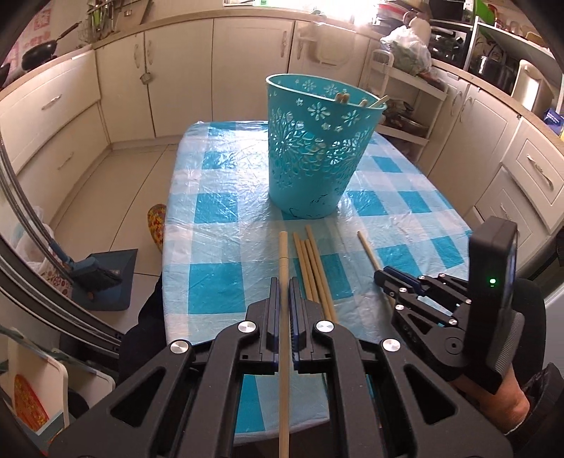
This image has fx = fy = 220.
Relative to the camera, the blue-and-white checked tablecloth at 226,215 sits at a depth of 26.5 centimetres.
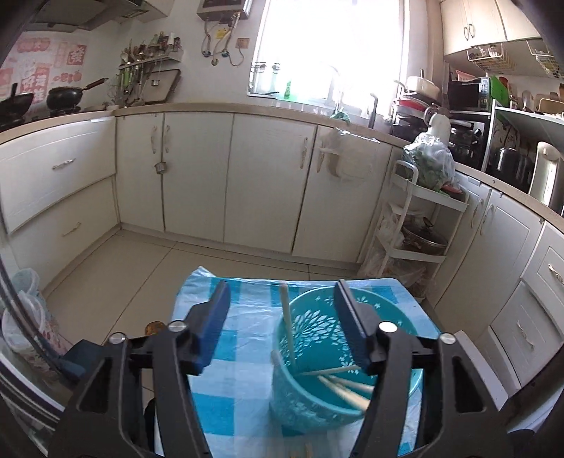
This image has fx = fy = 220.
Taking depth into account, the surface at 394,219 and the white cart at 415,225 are 19.0 centimetres apart.
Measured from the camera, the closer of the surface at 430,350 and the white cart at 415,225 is the surface at 430,350.
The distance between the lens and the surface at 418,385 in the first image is 4.5 centimetres.
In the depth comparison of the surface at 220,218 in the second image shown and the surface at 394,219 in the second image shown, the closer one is the surface at 394,219 in the second image shown.
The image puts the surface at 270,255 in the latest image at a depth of 117.5 centimetres.
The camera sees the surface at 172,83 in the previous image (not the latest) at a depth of 81.8 centimetres.
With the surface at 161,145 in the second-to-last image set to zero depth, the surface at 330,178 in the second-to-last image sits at -88.8 centimetres.
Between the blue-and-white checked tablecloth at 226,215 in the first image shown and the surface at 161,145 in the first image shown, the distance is 117.9 centimetres.
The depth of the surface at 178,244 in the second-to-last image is 22.6 centimetres.
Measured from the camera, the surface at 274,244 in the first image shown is 24.6 centimetres away.
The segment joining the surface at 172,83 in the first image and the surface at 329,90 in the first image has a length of 100.8 centimetres.
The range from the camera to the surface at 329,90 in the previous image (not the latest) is 24.2 centimetres.
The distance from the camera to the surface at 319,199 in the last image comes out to 99.7 centimetres.
